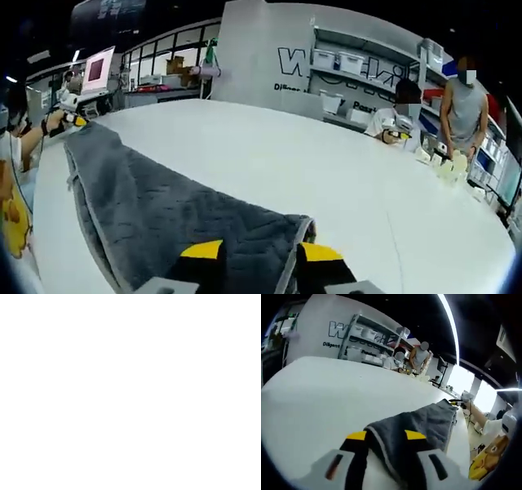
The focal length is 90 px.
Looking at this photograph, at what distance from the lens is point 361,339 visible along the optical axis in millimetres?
2180

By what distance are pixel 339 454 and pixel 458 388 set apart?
6.405 meters

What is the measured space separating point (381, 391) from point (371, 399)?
0.100 meters

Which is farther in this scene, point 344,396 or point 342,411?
point 344,396

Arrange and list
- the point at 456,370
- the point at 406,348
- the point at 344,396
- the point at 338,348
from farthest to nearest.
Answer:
the point at 456,370 → the point at 406,348 → the point at 338,348 → the point at 344,396

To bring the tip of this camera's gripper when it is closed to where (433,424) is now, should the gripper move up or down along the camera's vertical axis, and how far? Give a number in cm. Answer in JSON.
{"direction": "down", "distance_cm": 4.6}

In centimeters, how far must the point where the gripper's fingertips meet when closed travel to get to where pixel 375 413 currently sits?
9.7

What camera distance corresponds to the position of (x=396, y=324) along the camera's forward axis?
2642mm

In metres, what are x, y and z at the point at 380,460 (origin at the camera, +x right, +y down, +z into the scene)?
(-0.013, 0.098, 0.093)

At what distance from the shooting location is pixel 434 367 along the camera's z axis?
16.916 feet

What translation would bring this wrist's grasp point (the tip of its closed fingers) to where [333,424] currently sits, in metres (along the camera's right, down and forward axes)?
(-0.103, 0.011, 0.005)

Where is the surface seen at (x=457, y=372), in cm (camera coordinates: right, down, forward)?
(471.2, -135.6, 440.9)

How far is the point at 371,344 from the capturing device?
250.7cm

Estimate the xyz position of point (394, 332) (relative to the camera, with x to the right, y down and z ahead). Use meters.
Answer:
(0.168, -1.837, 2.199)

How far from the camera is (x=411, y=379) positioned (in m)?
1.113

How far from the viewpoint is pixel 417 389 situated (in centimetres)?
68.9

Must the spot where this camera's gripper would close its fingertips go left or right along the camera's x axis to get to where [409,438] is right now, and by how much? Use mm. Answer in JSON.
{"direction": "right", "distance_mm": 27}

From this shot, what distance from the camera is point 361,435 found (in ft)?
0.308

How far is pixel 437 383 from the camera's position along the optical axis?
2.021 meters

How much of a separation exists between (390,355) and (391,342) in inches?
20.51

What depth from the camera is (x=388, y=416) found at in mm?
220

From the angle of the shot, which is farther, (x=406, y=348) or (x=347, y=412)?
(x=406, y=348)

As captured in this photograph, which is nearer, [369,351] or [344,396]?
[344,396]

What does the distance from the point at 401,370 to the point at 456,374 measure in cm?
546.5

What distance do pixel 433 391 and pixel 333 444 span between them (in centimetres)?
100.7

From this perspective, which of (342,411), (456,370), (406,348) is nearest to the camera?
(342,411)

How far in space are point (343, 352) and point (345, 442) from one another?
219.3cm
